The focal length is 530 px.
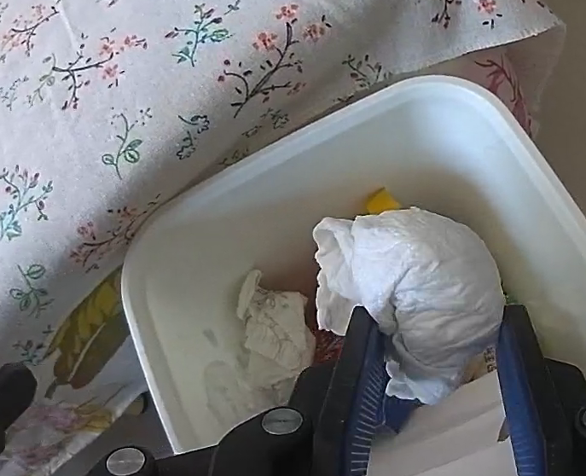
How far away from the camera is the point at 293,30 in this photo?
9.22 inches

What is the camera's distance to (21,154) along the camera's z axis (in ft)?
0.871

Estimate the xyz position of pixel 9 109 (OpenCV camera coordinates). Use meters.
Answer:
(-0.180, -0.071, 0.285)

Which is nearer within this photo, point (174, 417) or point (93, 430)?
point (174, 417)

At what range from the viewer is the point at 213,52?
24.1 centimetres

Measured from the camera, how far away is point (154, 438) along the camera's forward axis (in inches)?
20.64

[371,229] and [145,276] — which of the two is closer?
[371,229]

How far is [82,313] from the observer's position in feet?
0.987

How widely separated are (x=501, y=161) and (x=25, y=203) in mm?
252

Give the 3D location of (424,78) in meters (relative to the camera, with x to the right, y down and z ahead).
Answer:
(0.067, -0.083, 0.260)

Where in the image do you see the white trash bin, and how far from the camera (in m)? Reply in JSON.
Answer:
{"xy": [563, 249], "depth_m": 0.228}

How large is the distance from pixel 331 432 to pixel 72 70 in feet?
0.879

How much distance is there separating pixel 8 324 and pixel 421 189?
0.268 metres

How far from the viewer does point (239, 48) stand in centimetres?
23.6

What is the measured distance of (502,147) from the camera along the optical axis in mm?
247

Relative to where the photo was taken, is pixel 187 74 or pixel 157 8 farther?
pixel 157 8

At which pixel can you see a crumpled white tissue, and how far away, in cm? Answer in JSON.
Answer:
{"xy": [426, 280], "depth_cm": 11.5}

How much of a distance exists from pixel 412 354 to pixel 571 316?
17.3 centimetres

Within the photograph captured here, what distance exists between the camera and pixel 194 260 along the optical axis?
1.013 feet
